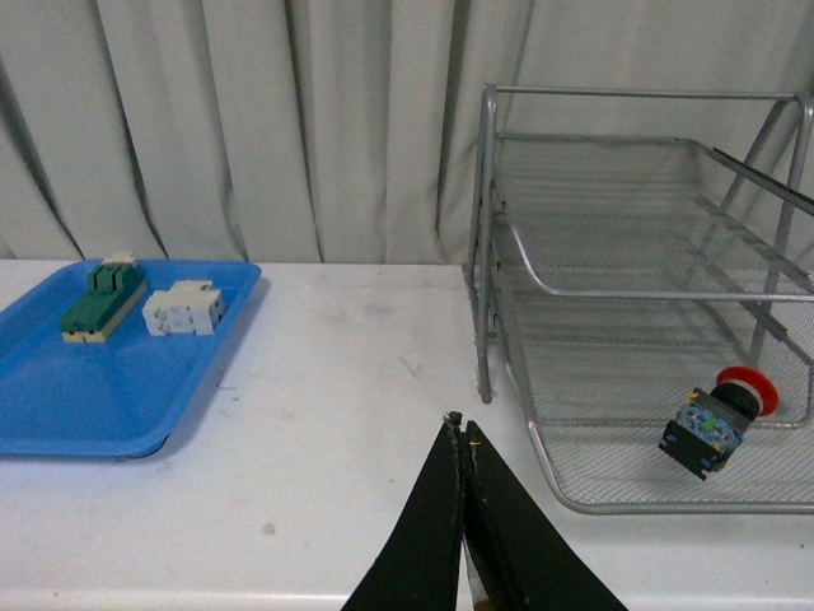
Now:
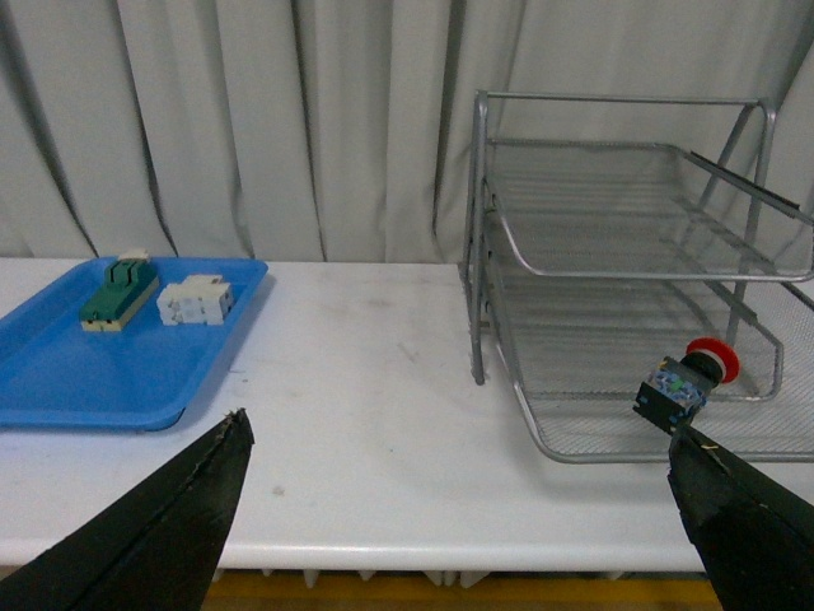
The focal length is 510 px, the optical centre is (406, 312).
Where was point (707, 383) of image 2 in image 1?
[743, 421]
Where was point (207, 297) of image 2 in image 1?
[196, 305]
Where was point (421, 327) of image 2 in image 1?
[424, 338]
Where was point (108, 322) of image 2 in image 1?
[91, 333]
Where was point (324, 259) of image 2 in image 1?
[322, 260]
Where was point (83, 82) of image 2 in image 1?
[59, 73]
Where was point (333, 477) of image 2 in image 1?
[329, 513]
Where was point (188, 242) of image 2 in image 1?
[178, 243]
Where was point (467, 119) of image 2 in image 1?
[473, 113]
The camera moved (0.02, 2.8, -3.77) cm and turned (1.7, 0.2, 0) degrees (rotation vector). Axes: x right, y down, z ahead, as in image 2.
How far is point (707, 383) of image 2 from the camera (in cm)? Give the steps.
Same point in image 1: (743, 421)
Lens distortion: small
Without the rotation = (743, 421) rotated by (-1.7, -0.2, 0) degrees = (743, 437)
Parallax in y = 437 - 383 = 54 px
Pixels from centre = 437 - 312 = 125 px
Depth = (focal length * move down - pixels from centre * move ahead) / parallax = (510 * 2.8 - 125 * (-3.77)) / 54 = (1428 - (-471.25)) / 54 = 1899.25 / 54 = 35.2 cm
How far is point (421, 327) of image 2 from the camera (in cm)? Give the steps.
Same point in image 1: (424, 338)
Lens distortion: small
Without the rotation = (424, 338) rotated by (-1.7, -0.2, 0) degrees = (422, 353)
Parallax in y = 353 - 327 = 26 px
Pixels from centre = 353 - 312 = 41 px
Depth = (focal length * move down - pixels from centre * move ahead) / parallax = (510 * 2.8 - 41 * (-3.77)) / 26 = (1428 - (-154.57)) / 26 = 1582.57 / 26 = 60.9 cm
